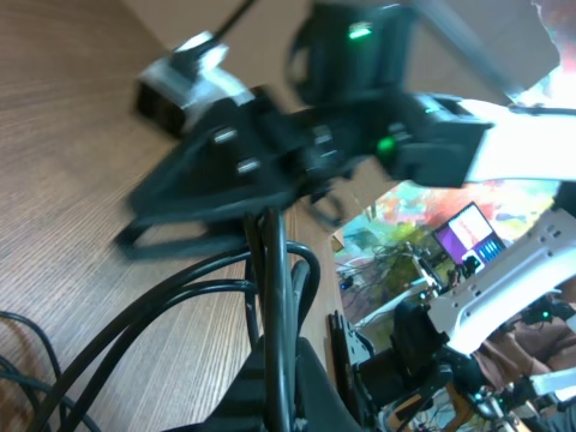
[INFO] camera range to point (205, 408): 12.5 inches.
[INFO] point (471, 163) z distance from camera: 11.6 inches.
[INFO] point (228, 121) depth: 8.2 inches.
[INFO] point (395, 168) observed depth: 11.1 inches.
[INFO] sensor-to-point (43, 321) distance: 9.9 inches.
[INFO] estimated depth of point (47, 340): 9.7 inches.
